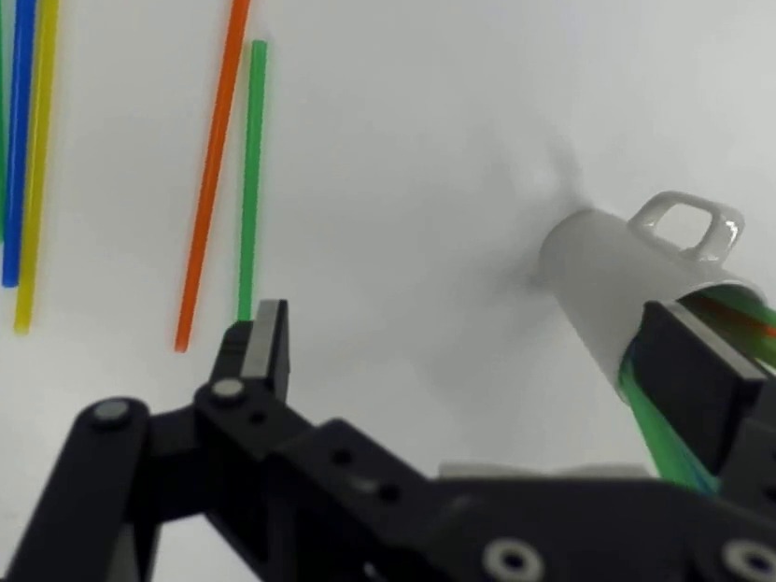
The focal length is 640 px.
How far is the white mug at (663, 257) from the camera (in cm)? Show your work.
Actual span ≈ 10.3 cm
Opposite edges: (568, 317), (737, 211)
Span in pixels = √((737 − 568)² + (317 − 211)²) = 199 px
Distance from the camera = focal length × actual span ÷ span in pixels = 640 × 10.3 ÷ 199 = 33.1 cm
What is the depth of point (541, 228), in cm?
40.8
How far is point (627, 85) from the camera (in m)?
0.372
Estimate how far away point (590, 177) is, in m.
0.397
